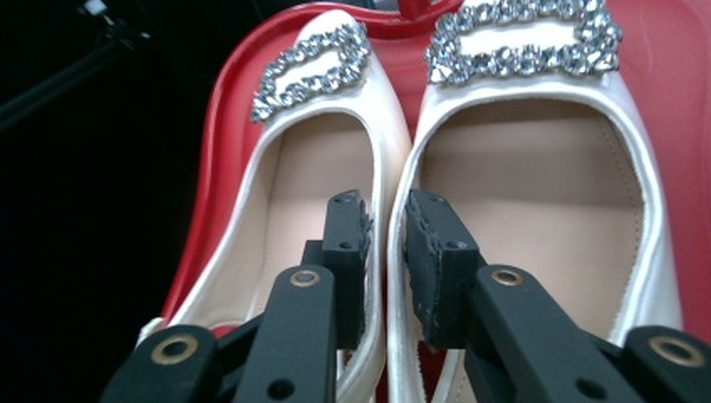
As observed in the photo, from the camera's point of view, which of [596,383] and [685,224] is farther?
[685,224]

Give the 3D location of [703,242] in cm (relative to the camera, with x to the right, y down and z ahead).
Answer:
(11.5, 1.4, 12.0)

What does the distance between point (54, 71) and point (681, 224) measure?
1.056 meters

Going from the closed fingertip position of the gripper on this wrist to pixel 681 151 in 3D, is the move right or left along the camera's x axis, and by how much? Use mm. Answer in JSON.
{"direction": "right", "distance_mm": 106}

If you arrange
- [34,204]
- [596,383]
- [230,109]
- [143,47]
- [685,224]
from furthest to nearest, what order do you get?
[143,47], [34,204], [230,109], [685,224], [596,383]

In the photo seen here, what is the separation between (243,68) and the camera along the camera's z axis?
219 mm

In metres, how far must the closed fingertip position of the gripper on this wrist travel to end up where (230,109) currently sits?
0.145

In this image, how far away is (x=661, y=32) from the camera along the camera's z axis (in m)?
0.139

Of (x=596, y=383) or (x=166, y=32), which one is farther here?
(x=166, y=32)

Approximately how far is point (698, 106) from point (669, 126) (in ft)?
0.036

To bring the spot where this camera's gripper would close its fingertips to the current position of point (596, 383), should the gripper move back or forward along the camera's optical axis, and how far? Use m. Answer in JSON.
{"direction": "back", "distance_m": 0.063}

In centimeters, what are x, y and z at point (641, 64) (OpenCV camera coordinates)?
(11.1, -5.3, 14.0)

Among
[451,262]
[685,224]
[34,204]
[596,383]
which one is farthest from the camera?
[34,204]

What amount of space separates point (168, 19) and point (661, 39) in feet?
3.316

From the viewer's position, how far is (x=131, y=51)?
905 mm

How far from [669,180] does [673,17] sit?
0.215 ft

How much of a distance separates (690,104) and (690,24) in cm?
3.4

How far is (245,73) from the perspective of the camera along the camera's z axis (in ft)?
0.716

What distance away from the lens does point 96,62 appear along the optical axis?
0.858 m

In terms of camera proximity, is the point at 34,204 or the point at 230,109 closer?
the point at 230,109

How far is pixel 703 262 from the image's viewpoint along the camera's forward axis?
119 millimetres

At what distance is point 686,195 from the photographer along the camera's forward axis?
0.124 metres

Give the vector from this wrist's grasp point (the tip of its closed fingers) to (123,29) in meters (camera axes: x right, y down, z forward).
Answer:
(-0.570, -0.423, 0.764)

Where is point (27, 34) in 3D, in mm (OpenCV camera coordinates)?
(-673, -343, 748)

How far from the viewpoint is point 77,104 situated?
0.832m

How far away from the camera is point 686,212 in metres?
0.123

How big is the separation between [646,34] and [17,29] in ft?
3.382
